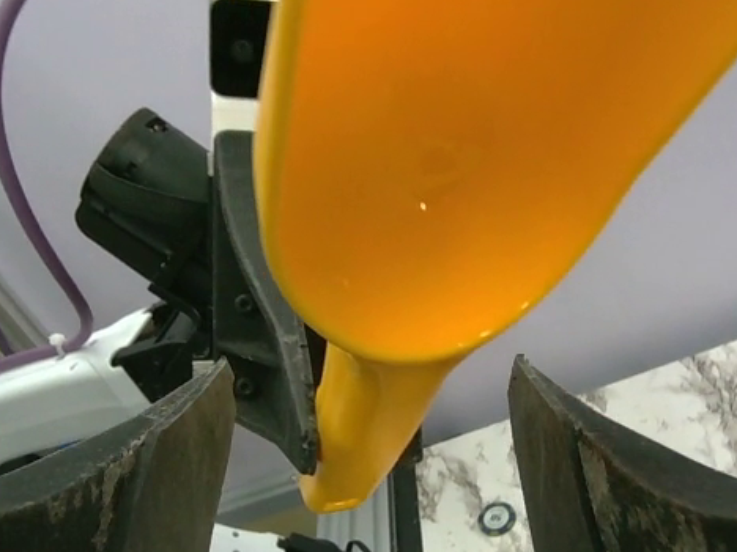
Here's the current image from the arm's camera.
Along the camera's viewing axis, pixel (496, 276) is 10.6 cm out.
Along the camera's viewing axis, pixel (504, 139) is 8.7 cm out.
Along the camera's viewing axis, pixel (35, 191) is 64.4 cm out.
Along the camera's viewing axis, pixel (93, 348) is 37.4 cm out.
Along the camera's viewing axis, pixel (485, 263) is 10.4 cm out.
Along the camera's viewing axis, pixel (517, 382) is 13.7 cm out.
